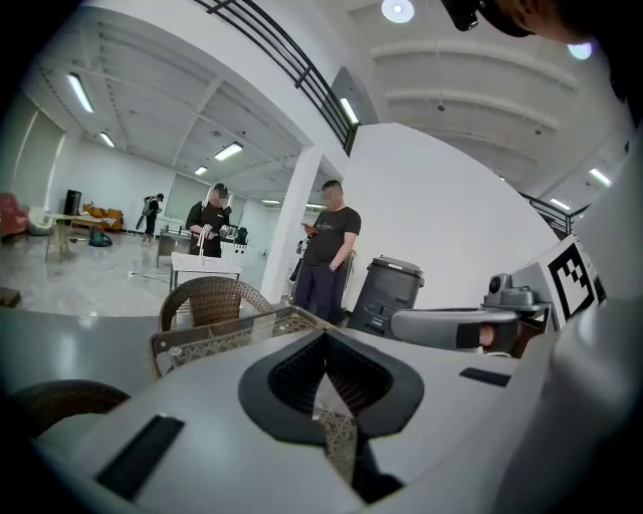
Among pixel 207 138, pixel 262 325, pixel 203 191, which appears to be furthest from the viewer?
pixel 203 191

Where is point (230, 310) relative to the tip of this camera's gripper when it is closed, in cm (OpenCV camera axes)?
(-49.6, 24.2, 59.9)

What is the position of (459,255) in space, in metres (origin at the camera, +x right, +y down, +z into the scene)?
(1.784, 0.000, 1.568)

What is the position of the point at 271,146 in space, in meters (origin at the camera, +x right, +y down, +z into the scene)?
(-0.903, -1.968, 2.294)

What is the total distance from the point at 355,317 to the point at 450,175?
2.37 m

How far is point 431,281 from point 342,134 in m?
2.91

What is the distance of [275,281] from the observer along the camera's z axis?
5.914 ft

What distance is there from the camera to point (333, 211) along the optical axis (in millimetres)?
1263

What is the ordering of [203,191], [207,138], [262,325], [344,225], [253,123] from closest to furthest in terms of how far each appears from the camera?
[262,325] < [344,225] < [253,123] < [207,138] < [203,191]

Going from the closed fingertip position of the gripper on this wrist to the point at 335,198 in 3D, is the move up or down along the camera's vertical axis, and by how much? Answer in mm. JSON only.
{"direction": "up", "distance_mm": 524}

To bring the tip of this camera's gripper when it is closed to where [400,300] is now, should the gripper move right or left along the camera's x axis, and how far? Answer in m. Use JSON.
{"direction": "right", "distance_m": 0.698}

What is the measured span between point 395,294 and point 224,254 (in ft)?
12.71

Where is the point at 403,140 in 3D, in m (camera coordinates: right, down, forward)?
(1.374, -1.962, 2.012)

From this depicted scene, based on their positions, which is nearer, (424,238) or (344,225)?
(344,225)

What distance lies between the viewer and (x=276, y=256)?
1.81 meters

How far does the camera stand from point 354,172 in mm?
2437

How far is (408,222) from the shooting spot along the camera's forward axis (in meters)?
1.94

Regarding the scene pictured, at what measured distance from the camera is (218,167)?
11.066ft

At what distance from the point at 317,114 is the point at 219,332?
243.3 cm

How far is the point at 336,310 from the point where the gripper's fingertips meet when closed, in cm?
174.3

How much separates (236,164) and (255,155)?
90.9cm

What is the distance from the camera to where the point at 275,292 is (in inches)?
72.72

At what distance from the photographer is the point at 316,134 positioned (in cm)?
170.1

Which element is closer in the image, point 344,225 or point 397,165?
point 344,225

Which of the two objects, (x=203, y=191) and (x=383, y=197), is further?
(x=203, y=191)

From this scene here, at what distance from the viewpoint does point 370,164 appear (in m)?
2.29

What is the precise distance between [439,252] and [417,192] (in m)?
0.92
